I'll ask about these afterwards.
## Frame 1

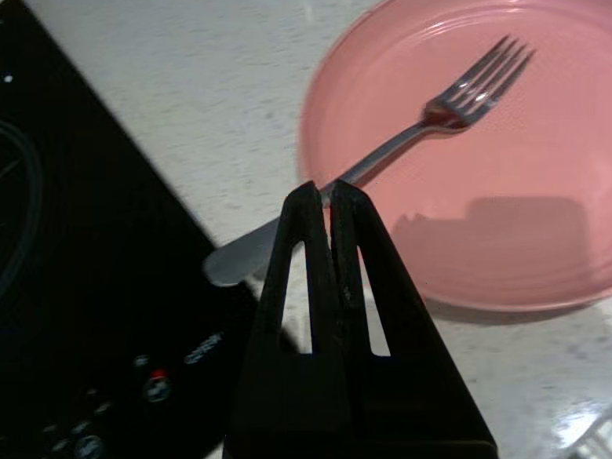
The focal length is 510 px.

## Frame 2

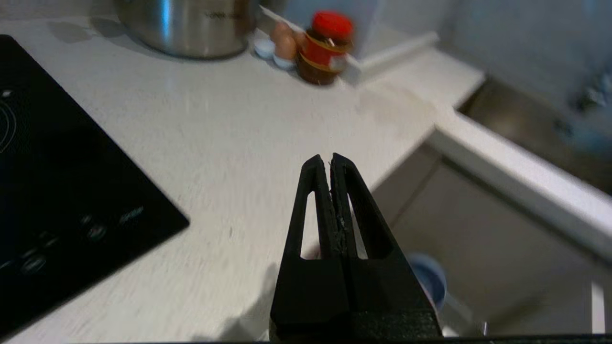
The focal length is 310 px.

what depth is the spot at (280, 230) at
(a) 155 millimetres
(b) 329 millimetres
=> (b)
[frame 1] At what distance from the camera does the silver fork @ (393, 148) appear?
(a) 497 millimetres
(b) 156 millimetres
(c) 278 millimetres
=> (c)
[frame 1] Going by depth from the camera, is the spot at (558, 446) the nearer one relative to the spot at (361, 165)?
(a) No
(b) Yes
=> (b)
